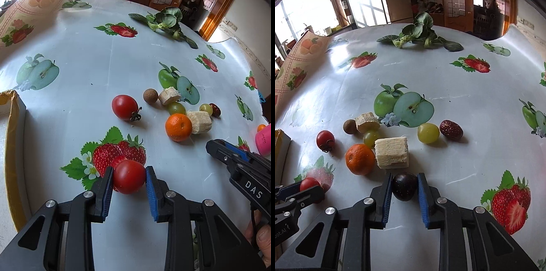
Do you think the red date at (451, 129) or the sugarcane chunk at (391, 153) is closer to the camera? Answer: the sugarcane chunk
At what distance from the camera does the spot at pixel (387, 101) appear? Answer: ~0.192 metres
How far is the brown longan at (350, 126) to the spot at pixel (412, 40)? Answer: ~0.283 metres
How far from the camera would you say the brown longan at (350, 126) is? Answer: ~0.164 metres
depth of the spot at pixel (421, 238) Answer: ~0.095 metres
